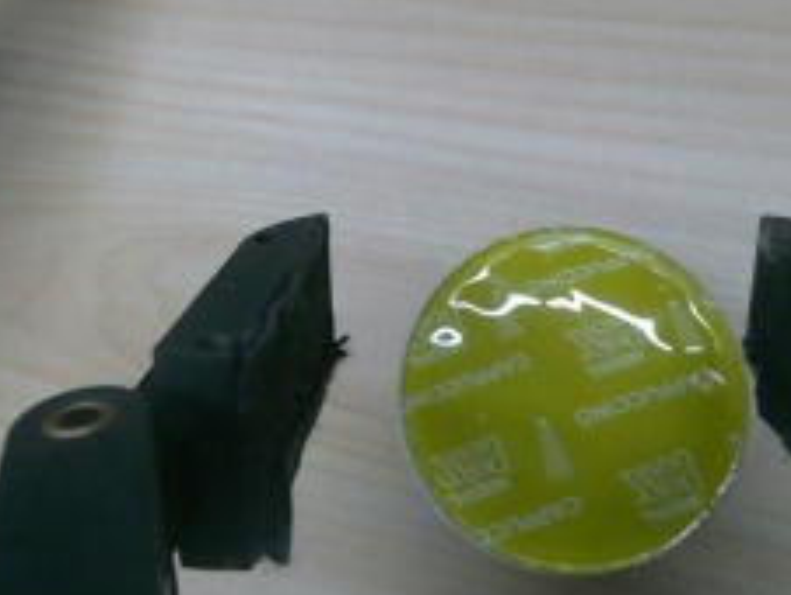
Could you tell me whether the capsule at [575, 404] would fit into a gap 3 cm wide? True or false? false
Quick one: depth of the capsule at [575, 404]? I'd estimate 108 mm.
